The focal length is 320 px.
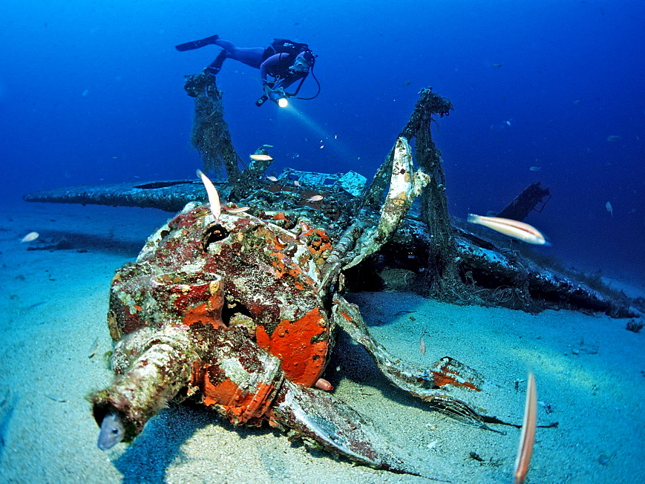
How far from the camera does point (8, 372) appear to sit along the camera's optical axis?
8.85 ft

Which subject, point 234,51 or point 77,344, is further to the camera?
point 234,51

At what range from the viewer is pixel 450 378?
9.91 ft

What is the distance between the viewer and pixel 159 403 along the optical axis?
5.21 feet

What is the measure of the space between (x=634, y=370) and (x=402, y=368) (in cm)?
405

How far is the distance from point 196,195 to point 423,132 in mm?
5672

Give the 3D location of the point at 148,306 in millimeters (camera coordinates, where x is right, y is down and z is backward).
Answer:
(-1144, 423, -2127)

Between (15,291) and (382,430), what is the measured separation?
5.40 m

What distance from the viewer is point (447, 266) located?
18.3ft

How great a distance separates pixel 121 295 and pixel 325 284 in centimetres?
144

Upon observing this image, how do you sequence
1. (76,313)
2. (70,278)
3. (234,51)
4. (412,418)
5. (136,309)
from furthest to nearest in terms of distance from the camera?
(234,51)
(70,278)
(76,313)
(412,418)
(136,309)

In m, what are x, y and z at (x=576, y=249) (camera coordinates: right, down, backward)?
(20.65, 0.63, -25.33)

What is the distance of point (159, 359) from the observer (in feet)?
5.58

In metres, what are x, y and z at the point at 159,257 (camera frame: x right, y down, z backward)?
(-1.23, 0.11, -2.44)

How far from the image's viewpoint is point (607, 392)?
359 centimetres

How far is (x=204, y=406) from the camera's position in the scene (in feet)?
7.78

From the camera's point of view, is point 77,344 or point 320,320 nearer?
point 320,320

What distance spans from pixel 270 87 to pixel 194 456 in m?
10.4

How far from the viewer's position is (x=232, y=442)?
2.19 meters

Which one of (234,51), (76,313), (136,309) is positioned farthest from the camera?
(234,51)

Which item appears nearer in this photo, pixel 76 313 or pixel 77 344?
pixel 77 344

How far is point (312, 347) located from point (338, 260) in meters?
0.77

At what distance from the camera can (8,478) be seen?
1.74m
